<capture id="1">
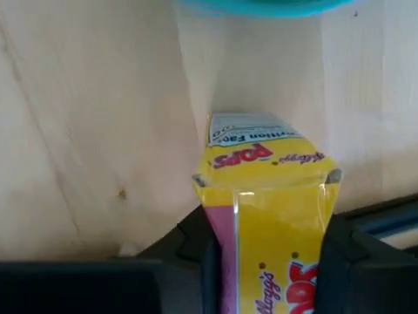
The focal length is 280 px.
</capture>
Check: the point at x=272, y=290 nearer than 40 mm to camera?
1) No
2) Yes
1
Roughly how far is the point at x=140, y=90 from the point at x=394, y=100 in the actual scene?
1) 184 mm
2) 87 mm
1
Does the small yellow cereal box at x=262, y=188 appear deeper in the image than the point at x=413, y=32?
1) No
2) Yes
1
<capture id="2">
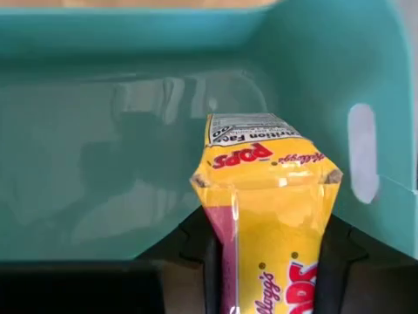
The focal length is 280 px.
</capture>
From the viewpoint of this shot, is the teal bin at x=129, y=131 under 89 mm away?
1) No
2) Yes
1
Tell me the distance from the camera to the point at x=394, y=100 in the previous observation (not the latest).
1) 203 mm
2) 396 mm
1
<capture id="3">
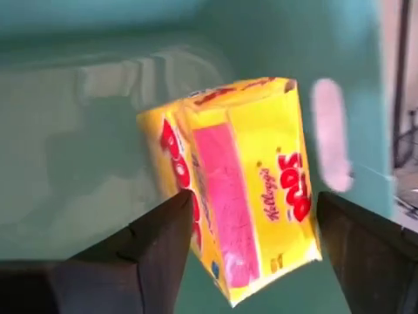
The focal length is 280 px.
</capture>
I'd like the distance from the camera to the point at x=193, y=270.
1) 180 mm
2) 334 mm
1
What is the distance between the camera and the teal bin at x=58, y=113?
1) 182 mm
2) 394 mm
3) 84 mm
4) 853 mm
1
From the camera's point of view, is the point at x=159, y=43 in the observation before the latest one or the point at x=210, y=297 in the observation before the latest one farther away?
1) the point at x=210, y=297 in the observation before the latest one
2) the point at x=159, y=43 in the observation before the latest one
2
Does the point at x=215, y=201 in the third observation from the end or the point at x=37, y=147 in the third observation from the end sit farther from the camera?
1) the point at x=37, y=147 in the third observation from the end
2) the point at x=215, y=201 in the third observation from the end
1
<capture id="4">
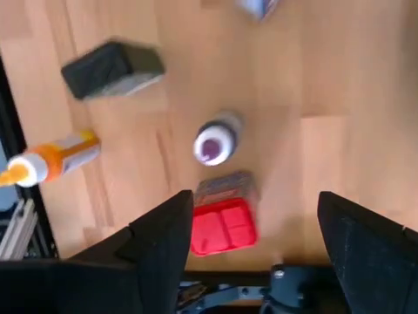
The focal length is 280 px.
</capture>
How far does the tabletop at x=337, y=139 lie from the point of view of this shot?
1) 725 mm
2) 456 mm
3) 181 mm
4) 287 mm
4
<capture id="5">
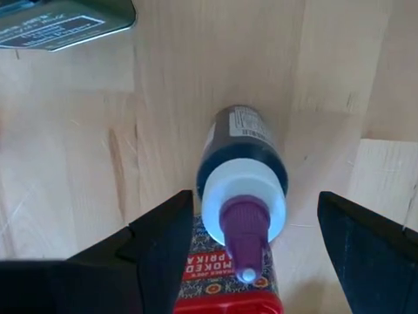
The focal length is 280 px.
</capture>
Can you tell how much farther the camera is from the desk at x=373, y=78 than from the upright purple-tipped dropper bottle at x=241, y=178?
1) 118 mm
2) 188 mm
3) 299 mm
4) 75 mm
4
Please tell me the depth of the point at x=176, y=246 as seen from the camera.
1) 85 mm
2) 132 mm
1
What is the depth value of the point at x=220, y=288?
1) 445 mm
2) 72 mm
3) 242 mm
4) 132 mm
4
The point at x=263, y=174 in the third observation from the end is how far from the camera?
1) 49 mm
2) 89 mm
2
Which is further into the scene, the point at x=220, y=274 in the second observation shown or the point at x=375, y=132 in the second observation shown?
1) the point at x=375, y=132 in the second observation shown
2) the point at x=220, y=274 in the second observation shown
1
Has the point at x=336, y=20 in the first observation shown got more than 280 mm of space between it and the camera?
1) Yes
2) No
2
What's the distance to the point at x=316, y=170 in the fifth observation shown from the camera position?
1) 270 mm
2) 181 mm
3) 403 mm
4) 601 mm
2
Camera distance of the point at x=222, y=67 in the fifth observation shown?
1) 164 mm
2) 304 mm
1
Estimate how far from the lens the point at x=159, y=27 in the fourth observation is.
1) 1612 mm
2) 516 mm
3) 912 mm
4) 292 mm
4
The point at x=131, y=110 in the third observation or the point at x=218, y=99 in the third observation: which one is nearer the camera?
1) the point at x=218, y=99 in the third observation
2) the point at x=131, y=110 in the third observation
1
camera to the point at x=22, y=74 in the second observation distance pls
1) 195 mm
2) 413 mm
1
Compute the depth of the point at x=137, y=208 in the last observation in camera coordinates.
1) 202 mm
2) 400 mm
1
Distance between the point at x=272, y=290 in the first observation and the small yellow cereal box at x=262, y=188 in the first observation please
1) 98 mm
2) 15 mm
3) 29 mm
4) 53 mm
3
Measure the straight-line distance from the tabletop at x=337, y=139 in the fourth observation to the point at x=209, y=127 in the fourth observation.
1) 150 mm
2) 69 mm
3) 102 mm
1
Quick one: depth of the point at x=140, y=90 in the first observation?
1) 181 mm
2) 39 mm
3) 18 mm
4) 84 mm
1
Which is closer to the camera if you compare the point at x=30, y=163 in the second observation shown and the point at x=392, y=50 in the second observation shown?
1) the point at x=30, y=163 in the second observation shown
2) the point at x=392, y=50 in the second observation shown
2
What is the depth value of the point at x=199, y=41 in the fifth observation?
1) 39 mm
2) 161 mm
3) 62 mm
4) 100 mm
2
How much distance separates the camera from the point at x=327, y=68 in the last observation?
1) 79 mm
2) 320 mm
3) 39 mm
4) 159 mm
4
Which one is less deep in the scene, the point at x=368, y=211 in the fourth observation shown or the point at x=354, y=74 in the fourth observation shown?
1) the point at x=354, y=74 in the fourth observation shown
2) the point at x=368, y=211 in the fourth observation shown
2
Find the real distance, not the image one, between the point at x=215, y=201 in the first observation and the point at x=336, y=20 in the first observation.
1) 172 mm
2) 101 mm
1
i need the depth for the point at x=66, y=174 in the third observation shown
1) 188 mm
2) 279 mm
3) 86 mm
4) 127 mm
1
